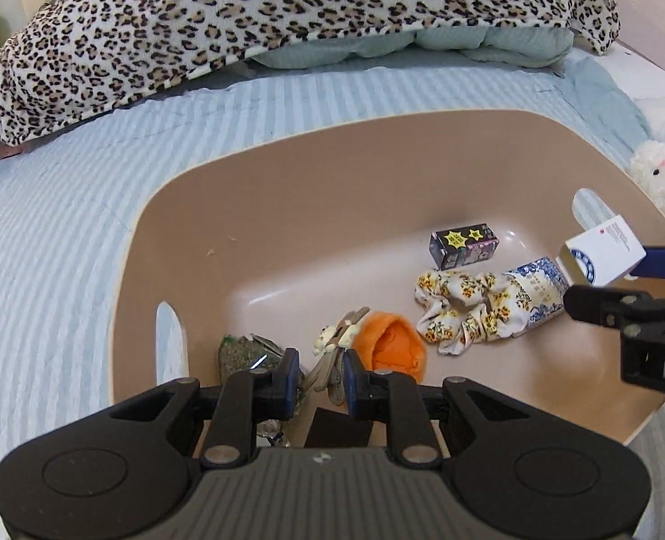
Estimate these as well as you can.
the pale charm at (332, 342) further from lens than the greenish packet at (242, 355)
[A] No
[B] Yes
[A] No
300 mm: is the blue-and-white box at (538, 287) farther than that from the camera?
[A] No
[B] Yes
[A] No
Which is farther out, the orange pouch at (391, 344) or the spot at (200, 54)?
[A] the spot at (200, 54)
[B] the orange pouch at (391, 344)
[A] the spot at (200, 54)
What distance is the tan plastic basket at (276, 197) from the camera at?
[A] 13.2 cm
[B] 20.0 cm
[B] 20.0 cm
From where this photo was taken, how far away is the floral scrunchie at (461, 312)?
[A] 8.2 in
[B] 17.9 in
[A] 8.2 in
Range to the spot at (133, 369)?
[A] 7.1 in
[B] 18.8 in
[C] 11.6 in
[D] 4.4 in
[D] 4.4 in
